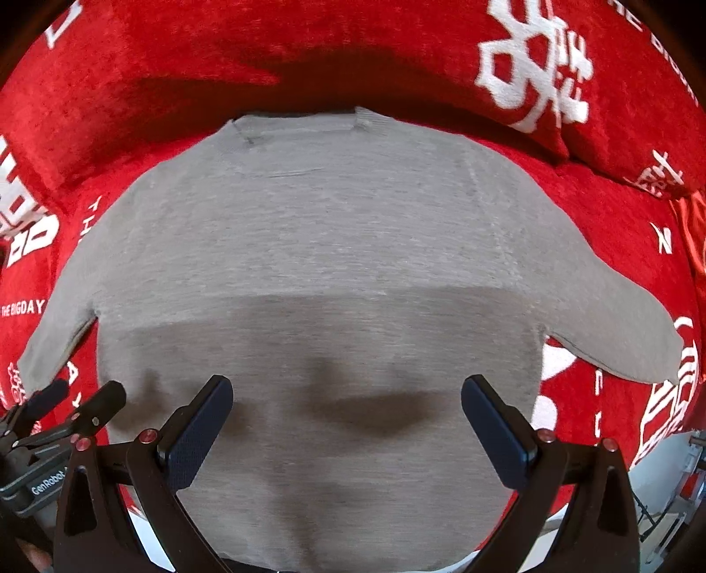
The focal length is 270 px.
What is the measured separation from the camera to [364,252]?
19.7 centimetres

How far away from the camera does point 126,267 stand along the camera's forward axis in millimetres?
212

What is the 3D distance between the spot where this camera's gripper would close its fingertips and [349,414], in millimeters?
61

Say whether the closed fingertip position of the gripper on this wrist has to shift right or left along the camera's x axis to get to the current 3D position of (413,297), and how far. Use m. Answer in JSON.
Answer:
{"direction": "right", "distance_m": 0.044}

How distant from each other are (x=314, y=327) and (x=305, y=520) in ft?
0.510

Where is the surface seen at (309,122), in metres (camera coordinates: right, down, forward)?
(-0.040, -0.177, 0.223)

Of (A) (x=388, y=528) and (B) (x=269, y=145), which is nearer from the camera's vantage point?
(A) (x=388, y=528)

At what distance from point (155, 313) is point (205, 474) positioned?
143 mm

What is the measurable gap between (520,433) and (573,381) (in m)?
0.199

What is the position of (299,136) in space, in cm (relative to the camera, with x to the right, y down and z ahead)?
(-4.8, -15.8, 22.3)

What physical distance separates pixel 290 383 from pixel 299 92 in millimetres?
248

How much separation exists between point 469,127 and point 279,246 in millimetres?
234

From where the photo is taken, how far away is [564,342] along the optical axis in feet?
0.612

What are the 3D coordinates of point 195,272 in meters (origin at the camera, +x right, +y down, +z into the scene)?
(-0.127, -0.024, 0.197)

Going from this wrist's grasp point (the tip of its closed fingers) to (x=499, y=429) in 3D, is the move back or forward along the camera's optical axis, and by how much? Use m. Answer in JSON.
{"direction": "back", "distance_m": 0.054}

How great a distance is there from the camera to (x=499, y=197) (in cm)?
20.7

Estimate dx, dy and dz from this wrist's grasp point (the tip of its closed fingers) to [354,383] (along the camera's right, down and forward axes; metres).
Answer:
(0.002, 0.019, 0.050)

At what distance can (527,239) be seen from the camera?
0.201 meters

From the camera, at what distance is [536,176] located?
0.761 ft

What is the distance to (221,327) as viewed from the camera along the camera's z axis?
185 mm

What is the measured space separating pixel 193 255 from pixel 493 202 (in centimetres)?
26.5

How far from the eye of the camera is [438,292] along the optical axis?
0.625ft

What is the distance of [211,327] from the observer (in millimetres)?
185
